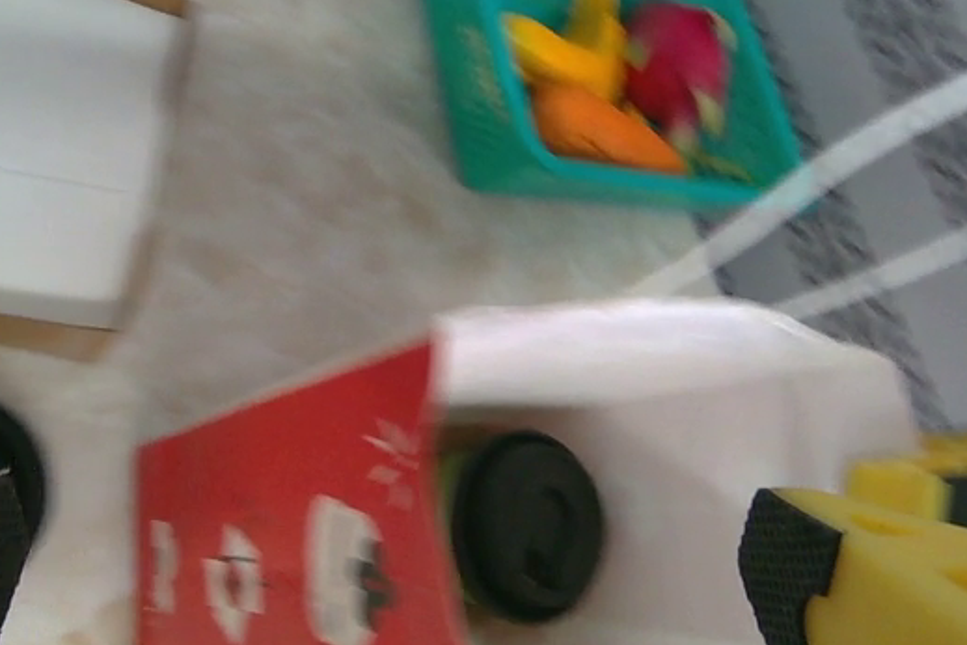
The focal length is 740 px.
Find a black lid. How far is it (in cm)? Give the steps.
Pixel: (528, 524)
Opposite edges: (527, 431), (527, 621)
Apparent span = 621 − 431 = 190 px
Actual span ≈ 8.2 cm
Distance from the camera = focal length × actual span / apparent span = 740 × 8.2 / 190 = 31.9 cm
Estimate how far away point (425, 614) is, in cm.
17.3
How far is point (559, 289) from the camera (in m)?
0.586
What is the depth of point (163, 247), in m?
0.424
